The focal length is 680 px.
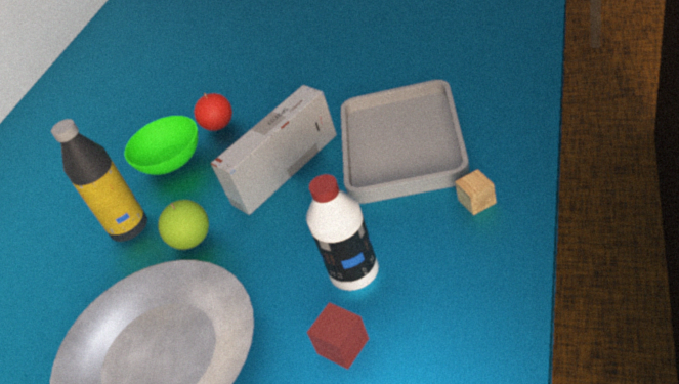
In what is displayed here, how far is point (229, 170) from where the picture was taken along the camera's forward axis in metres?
0.876

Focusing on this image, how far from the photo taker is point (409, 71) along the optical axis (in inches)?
42.32

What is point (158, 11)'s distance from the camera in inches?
57.22

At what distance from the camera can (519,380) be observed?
673 millimetres

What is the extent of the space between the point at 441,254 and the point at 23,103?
0.932 m

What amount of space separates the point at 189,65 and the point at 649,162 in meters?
1.085

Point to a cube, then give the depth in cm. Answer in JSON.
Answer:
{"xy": [475, 192], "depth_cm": 81.5}

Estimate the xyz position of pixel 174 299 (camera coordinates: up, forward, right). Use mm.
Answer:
(-134, 846, -206)

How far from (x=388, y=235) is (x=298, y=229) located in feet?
0.400

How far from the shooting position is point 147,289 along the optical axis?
2.816ft

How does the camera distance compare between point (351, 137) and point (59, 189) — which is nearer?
point (351, 137)

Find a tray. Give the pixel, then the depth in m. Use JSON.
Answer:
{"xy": [401, 142], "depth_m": 0.954}

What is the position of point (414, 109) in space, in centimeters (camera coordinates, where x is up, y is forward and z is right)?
(12.2, 100.0, 11.0)

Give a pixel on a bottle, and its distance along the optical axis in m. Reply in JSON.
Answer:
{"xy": [341, 235], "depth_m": 0.732}

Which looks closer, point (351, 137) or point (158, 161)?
point (351, 137)

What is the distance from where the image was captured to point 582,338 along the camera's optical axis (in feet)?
4.433

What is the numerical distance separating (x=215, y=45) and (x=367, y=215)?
0.582 meters

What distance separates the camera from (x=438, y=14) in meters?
1.169

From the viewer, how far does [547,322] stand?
0.710m

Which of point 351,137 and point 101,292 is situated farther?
point 351,137

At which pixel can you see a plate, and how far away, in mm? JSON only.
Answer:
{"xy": [155, 345], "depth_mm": 804}
